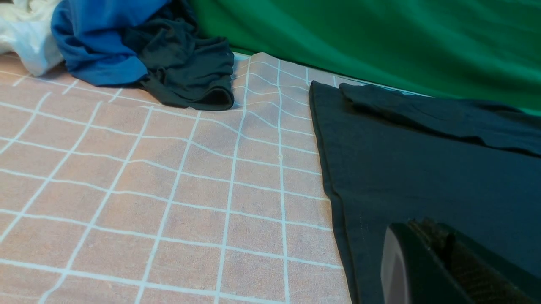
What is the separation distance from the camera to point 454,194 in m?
0.421

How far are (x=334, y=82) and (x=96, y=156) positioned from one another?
393mm

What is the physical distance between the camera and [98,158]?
12.87 inches

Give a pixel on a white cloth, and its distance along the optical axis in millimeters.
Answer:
(25, 38), 386 millimeters

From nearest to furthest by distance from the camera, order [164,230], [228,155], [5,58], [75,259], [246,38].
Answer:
1. [75,259]
2. [164,230]
3. [228,155]
4. [5,58]
5. [246,38]

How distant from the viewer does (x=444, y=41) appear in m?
0.620

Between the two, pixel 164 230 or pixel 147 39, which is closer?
pixel 164 230

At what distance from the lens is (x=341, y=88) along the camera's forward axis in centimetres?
56.8

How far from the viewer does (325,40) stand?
2.022 ft

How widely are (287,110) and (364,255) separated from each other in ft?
0.782

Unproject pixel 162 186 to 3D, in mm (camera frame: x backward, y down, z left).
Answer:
(-319, 25, 91)

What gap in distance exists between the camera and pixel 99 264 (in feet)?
0.807

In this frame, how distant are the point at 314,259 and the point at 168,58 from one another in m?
0.327

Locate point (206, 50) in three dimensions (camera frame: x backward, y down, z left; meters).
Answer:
(-0.551, -0.153, 0.094)

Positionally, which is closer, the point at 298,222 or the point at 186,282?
the point at 186,282

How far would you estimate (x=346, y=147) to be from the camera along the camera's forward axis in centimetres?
44.7

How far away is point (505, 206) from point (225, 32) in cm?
45.7

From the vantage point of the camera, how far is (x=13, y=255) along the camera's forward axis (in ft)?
0.774
